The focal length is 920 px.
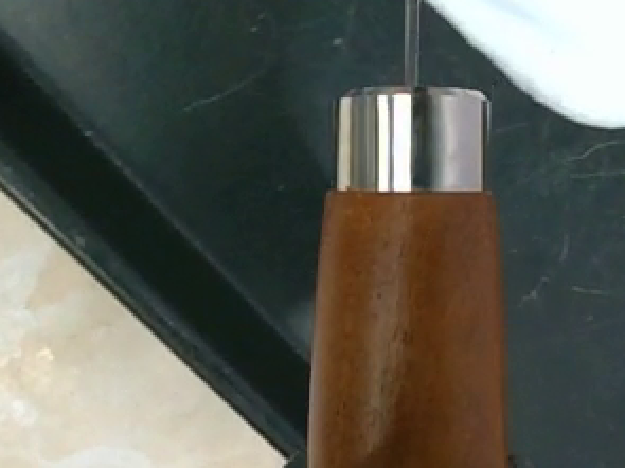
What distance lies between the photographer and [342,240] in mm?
116

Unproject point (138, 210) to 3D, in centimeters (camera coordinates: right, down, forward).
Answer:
(-3.5, -0.4, 20.0)

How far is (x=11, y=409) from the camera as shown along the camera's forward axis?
212mm

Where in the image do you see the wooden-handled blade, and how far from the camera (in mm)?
(407, 365), 109 mm

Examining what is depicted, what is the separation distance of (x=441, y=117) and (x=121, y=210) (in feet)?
0.32

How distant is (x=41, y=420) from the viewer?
214 mm

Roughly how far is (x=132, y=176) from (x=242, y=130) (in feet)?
0.08

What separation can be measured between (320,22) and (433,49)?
0.03m

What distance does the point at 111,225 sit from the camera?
0.19 m

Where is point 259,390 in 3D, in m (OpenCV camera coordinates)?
(-0.011, 0.033, 0.195)

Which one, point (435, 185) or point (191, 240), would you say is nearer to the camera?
point (435, 185)

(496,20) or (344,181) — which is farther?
(496,20)

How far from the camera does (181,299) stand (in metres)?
0.19

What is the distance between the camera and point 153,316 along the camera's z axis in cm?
18.4

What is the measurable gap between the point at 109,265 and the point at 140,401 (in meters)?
0.05

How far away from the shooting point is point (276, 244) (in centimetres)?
21.1

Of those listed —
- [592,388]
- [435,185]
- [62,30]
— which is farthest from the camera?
[592,388]

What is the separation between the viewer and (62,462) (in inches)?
8.57
